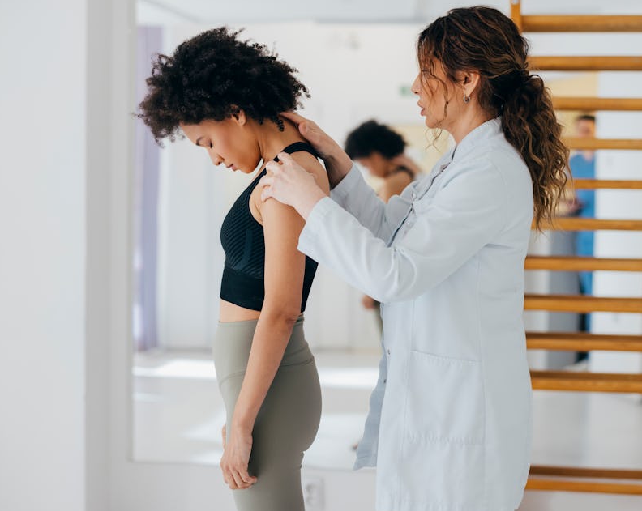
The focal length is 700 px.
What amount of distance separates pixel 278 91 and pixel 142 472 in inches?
68.9

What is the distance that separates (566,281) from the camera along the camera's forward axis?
455 cm

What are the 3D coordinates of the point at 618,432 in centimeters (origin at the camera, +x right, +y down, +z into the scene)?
(138, 82, 326)

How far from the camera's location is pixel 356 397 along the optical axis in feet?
8.88

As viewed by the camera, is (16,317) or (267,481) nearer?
(267,481)

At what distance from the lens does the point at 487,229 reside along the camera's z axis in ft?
4.10

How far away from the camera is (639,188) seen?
221cm

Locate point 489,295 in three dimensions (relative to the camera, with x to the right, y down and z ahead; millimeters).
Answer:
(320, 77, 1331)

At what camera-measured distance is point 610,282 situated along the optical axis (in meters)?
4.44

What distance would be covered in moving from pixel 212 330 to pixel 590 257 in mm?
1600

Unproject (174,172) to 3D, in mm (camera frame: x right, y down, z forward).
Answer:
(-674, -381, 3213)

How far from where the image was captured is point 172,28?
2841mm

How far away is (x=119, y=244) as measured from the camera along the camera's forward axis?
2604mm

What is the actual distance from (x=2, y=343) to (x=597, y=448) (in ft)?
7.86

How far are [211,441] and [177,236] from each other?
3.18ft

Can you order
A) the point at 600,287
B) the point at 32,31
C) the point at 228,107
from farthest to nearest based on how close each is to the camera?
1. the point at 600,287
2. the point at 32,31
3. the point at 228,107

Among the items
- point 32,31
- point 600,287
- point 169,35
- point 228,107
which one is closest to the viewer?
point 228,107

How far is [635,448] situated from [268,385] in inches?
90.0

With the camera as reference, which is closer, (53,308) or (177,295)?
(53,308)

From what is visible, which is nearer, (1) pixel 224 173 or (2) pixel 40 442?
(2) pixel 40 442

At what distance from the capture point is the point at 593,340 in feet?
7.11

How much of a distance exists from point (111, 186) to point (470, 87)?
163 cm

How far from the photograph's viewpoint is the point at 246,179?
297 centimetres
